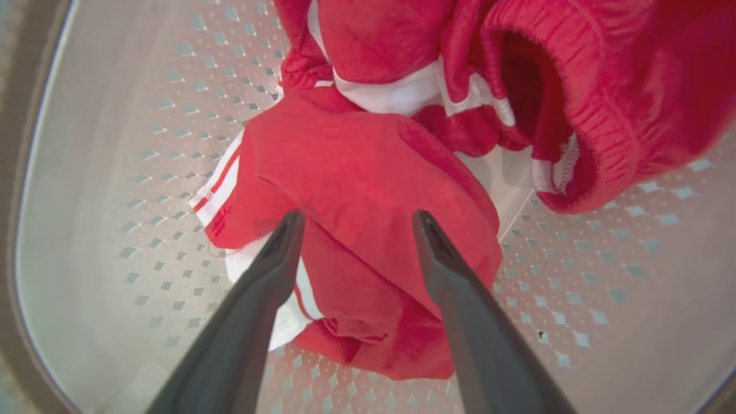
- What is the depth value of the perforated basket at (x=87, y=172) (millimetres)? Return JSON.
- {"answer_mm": 116}
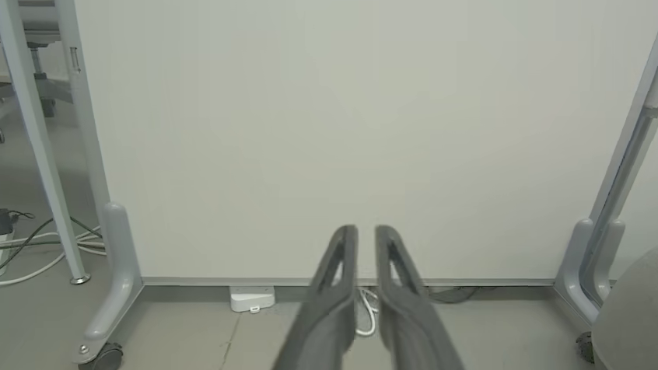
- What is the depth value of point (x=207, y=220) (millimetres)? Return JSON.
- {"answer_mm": 759}
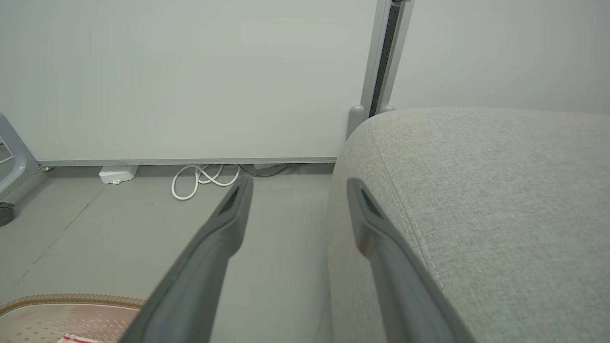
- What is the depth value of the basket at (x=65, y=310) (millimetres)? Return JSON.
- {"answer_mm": 305}
